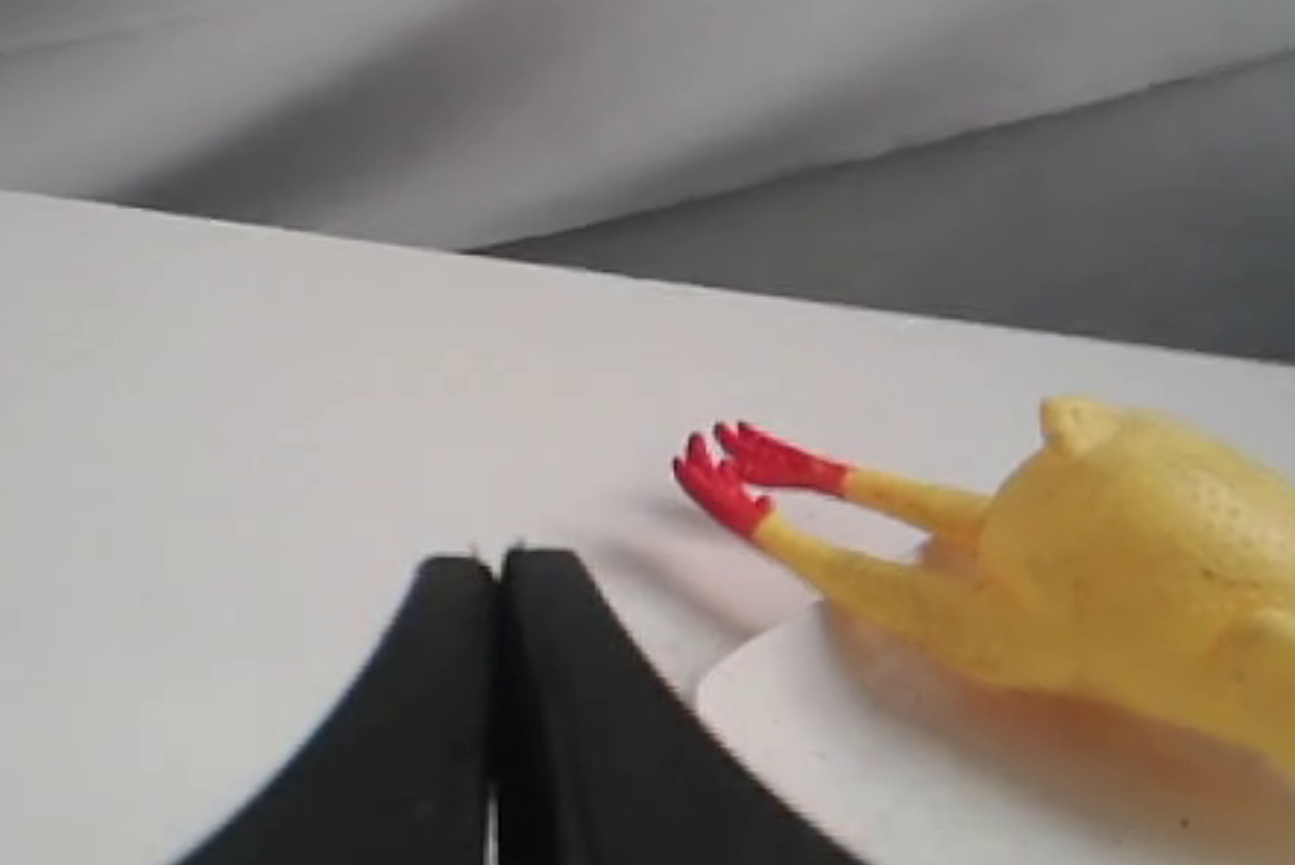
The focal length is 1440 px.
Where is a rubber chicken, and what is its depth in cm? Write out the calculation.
Position in the image: (1196, 587)
Edges: (1031, 693), (1121, 408)
Size in the image = √((1121 − 1031)² + (693 − 408)²) = 299 px
Physical size ≈ 8.3 cm
Depth = focal length × physical size ÷ size in the image = 1440 × 8.3 ÷ 299 = 40.0 cm
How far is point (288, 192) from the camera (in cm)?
90.2
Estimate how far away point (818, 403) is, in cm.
60.2
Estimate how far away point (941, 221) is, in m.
0.889
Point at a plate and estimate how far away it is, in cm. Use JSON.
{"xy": [933, 793], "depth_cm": 39.5}
